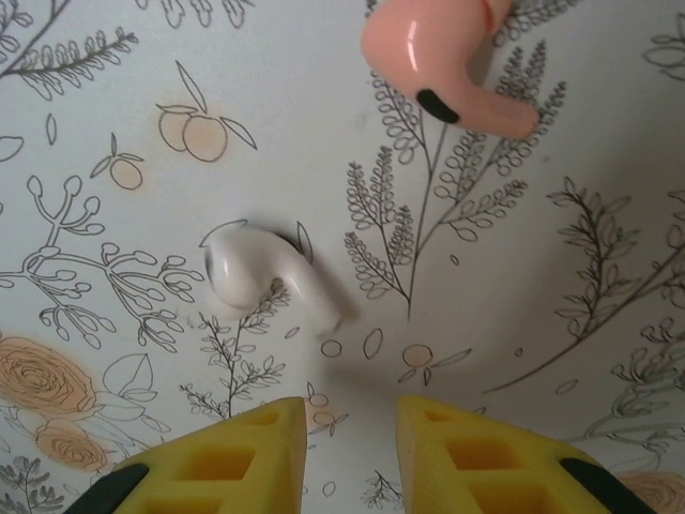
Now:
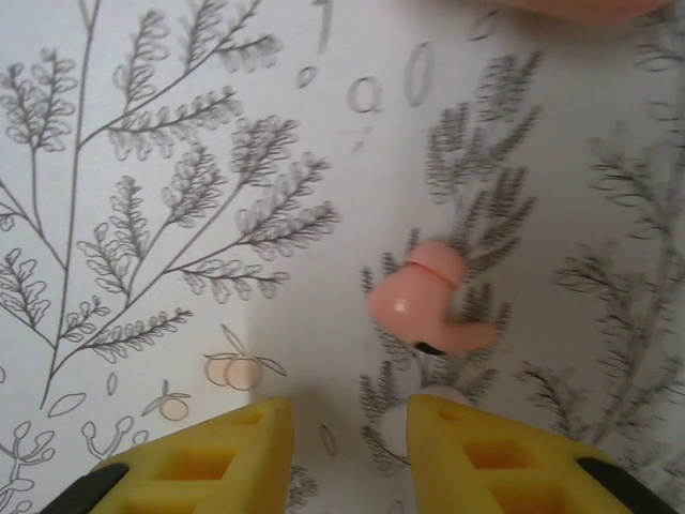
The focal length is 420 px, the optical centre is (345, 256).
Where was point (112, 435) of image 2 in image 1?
[61, 197]
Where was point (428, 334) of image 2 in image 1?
[439, 79]
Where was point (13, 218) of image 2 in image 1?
out of view
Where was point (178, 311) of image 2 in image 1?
[119, 32]
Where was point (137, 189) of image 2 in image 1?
out of view
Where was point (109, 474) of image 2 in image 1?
on the gripper
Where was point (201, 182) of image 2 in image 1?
out of view
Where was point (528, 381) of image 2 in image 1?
[565, 207]
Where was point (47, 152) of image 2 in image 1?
out of view
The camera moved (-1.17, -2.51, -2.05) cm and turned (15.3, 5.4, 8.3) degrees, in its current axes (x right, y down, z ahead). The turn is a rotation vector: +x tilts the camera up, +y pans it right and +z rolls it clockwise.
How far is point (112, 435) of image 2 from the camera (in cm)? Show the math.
Match in image 1: (61, 197)
Lens distortion: small
With the camera's turn undone = (61, 197) rotated by (-15.3, -5.4, -8.3) degrees = (-2, 358)
Shift in x = -2 - 112 = -114 px
Pixels from centre = -2 - 345 = -347 px
Depth = (focal length * move right - pixels from centre * move ahead) / shift = (420 * (-1.17) - (-347) * (-2.05)) / (-114) = (-491.4 - 711.35) / (-114) = -1202.75 / (-114) = 10.6 cm
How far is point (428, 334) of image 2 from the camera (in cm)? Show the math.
Match in image 1: (439, 79)
Lens distortion: small
With the camera's turn undone = (439, 79) rotated by (-15.3, -5.4, -8.3) degrees = (376, 194)
Shift in y = 194 - 334 = -140 px
Pixels from centre = 194 - 256 = -62 px
Depth = (focal length * move down - pixels from centre * move ahead) / shift = (420 * (-2.51) - (-62) * (-2.05)) / (-140) = (-1054.2 - 127.1) / (-140) = -1181.3 / (-140) = 8.4 cm
